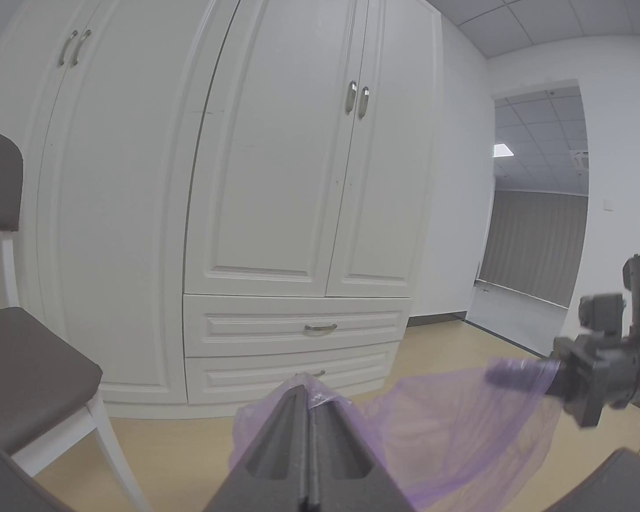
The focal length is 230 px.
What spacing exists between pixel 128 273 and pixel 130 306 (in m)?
0.09

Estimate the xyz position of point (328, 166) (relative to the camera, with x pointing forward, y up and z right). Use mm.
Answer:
(616, 247, 26)

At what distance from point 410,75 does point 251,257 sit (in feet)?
2.76

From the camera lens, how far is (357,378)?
0.82 meters

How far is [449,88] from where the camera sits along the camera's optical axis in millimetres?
1535

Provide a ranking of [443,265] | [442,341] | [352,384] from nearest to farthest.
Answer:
[352,384]
[442,341]
[443,265]

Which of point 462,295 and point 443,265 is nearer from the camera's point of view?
point 443,265

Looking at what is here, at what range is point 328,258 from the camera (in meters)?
0.67

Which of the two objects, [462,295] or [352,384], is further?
[462,295]

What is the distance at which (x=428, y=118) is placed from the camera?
0.75 meters

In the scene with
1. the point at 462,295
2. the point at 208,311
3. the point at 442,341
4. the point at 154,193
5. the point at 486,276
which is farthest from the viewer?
the point at 486,276

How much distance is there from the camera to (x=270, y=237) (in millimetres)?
581

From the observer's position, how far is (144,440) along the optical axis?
1.387 ft

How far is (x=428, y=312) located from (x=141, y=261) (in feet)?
6.59

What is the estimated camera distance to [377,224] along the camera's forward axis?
0.72m

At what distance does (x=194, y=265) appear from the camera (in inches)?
19.89

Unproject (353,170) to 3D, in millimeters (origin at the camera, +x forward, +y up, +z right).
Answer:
(651, 250, 99)

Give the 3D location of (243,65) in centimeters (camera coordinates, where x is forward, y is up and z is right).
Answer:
(46.2, 48.3, -18.4)

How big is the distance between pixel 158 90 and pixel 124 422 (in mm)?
934

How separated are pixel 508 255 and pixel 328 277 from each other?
23.501 feet

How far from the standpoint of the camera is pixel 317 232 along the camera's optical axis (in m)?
0.64

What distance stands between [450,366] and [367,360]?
76.0 cm
